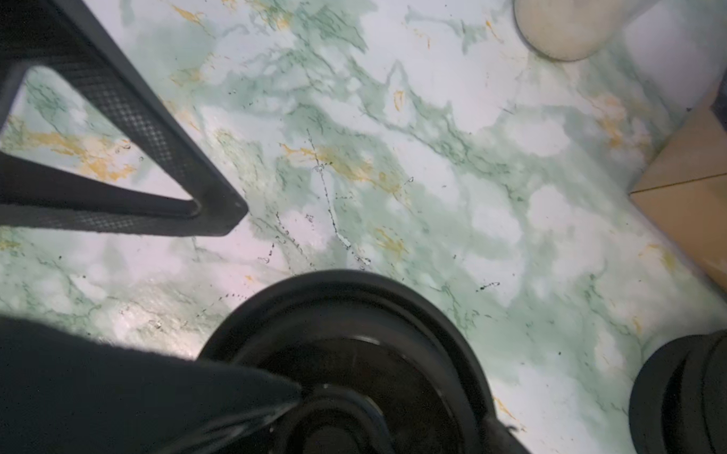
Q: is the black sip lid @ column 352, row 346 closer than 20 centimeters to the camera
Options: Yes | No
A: Yes
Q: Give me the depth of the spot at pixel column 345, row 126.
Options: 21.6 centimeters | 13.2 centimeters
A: 21.6 centimeters
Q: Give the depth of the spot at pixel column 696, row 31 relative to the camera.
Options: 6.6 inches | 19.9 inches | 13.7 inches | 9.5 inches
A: 9.5 inches
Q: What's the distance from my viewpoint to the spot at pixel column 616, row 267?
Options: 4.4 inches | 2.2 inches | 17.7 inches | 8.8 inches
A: 8.8 inches
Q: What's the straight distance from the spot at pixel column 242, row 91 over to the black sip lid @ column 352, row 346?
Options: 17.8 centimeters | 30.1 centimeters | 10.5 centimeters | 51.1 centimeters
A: 17.8 centimeters
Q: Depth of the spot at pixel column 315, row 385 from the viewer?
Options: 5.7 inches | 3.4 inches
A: 3.4 inches
